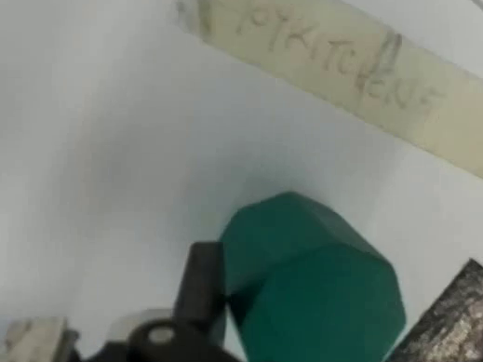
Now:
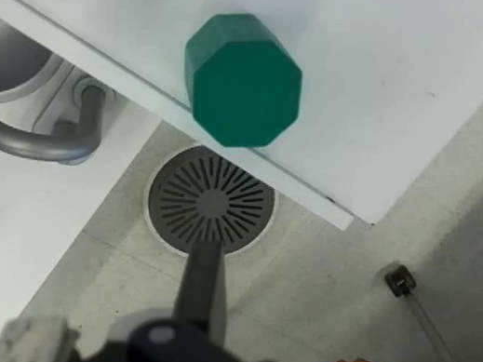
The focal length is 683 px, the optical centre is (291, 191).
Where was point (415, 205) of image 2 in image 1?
out of view
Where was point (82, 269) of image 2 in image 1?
out of view
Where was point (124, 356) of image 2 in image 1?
on the gripper
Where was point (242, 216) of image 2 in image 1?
out of view
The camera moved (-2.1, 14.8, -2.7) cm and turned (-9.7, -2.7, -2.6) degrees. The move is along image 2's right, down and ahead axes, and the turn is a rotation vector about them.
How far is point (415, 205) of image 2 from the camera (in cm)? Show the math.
Same point in image 1: out of view, so can't triangulate
Depth by eye ≈ 131.6 cm
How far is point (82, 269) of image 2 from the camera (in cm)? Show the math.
Same point in image 1: out of view, so can't triangulate
Depth by eye ≈ 123.3 cm
